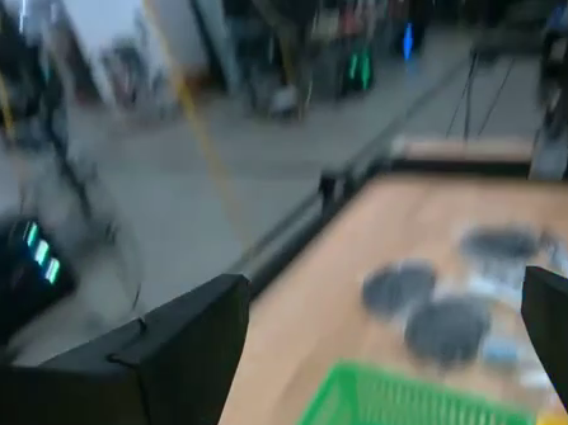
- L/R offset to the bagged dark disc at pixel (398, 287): 2.0 in right
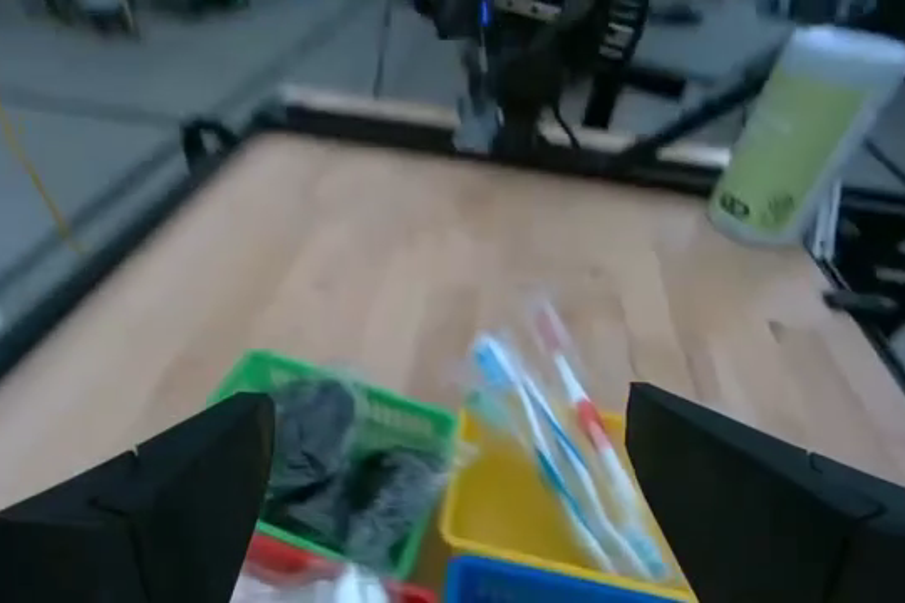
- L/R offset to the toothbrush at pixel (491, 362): 1.9 in right
